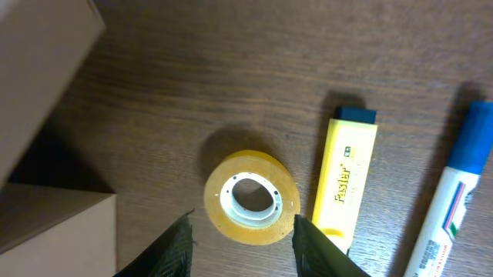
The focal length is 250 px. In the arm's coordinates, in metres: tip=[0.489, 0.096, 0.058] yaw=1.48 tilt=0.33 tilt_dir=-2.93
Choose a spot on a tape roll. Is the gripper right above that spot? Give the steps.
Tape roll: at (256, 228)
Spot straight below the gripper: (255, 178)
Offset right in the picture: about 0.001 m
Offset up in the picture: about -0.026 m
Picture right, in the arm's axes = (cos(yaw), sin(yaw)) = (cos(1.48), sin(1.48)) = (0.091, 0.996)
Picture up, in the arm's axes = (-sin(yaw), cos(yaw)) = (-0.996, 0.091)
Move = offset right * picture right + offset up * picture up = 0.001 * (0.091, 0.996) + (-0.026) * (-0.996, 0.091) = (0.026, -0.001) m
Goal = tip + move = (0.489, 0.096) + (0.026, -0.001) = (0.515, 0.095) m
Distance to move = sqrt(0.026^2 + (-0.001)^2) = 0.026 m
Lined up (within 0.02 m)? 0.026 >= 0.02, so no
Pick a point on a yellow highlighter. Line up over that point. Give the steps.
Yellow highlighter: at (351, 133)
Spot straight below the gripper: (255, 178)
Offset right in the picture: about 0.054 m
Offset up in the picture: about 0.033 m
Picture right, in the arm's axes = (cos(yaw), sin(yaw)) = (cos(1.48), sin(1.48)) = (0.091, 0.996)
Picture up, in the arm's axes = (-sin(yaw), cos(yaw)) = (-0.996, 0.091)
Move = offset right * picture right + offset up * picture up = 0.054 * (0.091, 0.996) + 0.033 * (-0.996, 0.091) = (-0.028, 0.057) m
Goal = tip + move = (0.489, 0.096) + (-0.028, 0.057) = (0.461, 0.153) m
Distance to move = sqrt((-0.028)^2 + 0.057^2) = 0.064 m
Lined up before the move (within 0.02 m)? 0.064 >= 0.02, so no
